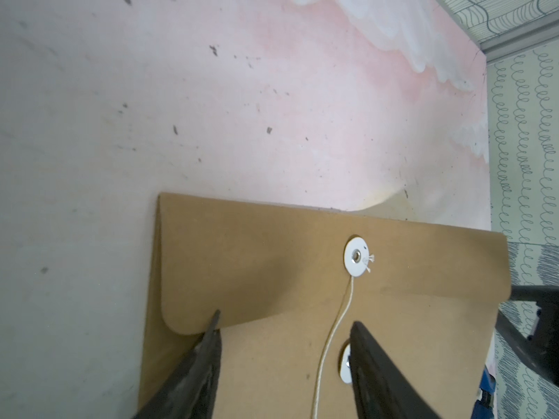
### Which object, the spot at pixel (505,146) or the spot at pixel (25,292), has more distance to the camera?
the spot at pixel (505,146)

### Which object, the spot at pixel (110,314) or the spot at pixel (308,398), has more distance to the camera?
the spot at pixel (308,398)

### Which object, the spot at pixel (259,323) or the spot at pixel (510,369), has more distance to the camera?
the spot at pixel (510,369)

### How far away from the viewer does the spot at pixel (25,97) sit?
about 6.7 cm

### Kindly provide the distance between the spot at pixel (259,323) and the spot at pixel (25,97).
about 10.9 cm

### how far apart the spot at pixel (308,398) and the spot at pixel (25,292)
about 12.9 cm

